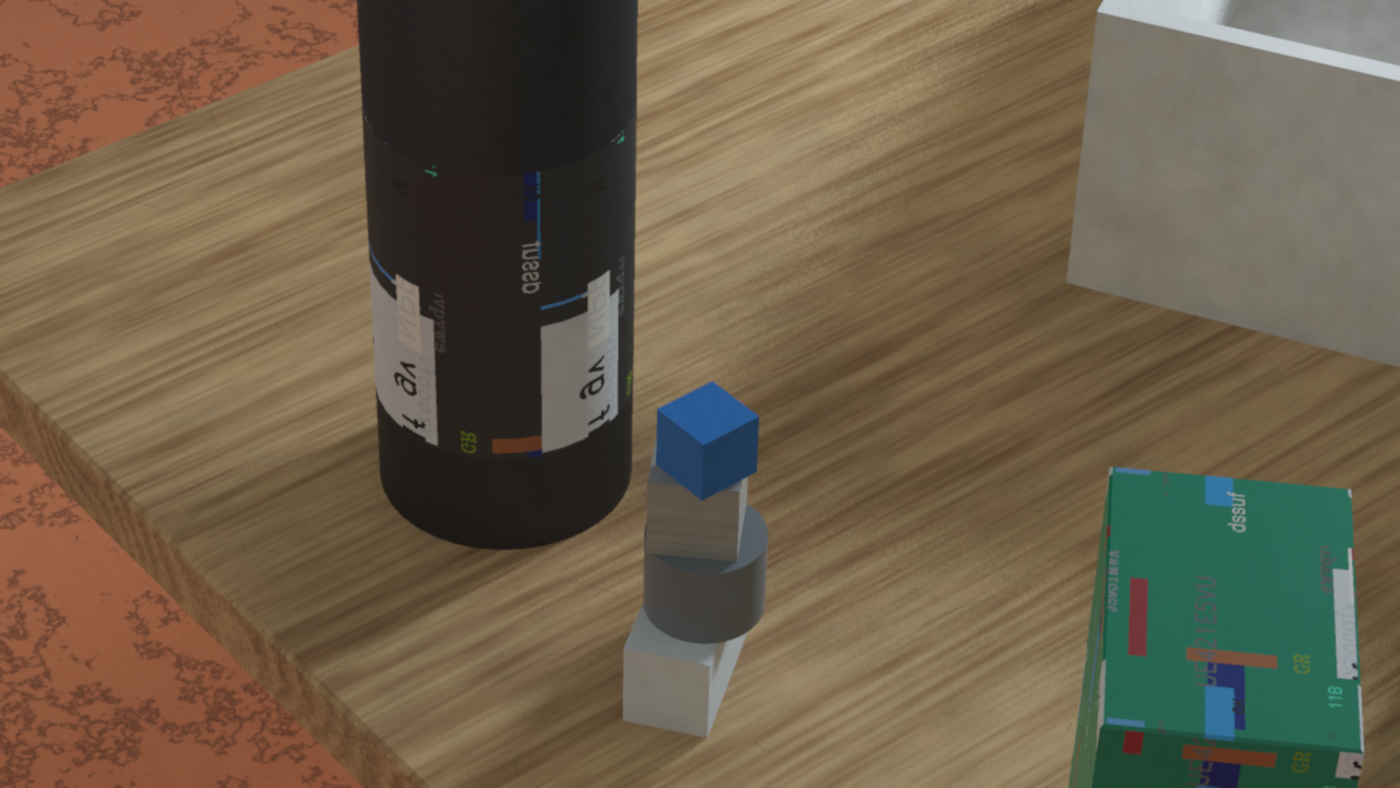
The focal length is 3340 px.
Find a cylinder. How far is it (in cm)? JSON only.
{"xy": [709, 589], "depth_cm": 103.8}
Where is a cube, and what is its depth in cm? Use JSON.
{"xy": [707, 440], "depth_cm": 100.6}
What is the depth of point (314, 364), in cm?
120.9
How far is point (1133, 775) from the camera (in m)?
0.83
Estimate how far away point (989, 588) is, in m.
1.12
